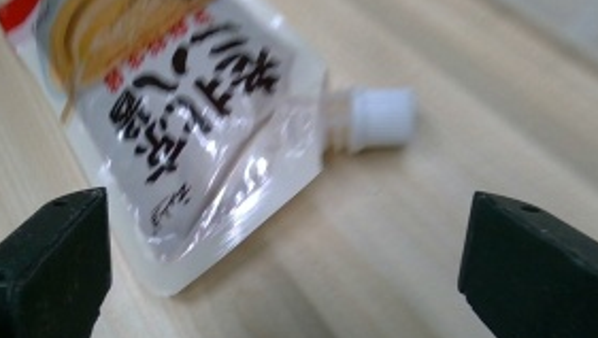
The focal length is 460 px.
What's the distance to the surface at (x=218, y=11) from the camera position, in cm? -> 16.1 cm
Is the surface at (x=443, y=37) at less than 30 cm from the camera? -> Yes
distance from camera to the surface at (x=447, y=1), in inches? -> 6.8 in
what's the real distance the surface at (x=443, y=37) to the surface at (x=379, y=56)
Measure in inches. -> 0.9 in
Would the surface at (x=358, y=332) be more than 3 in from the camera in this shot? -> Yes
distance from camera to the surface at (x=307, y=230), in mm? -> 142 mm
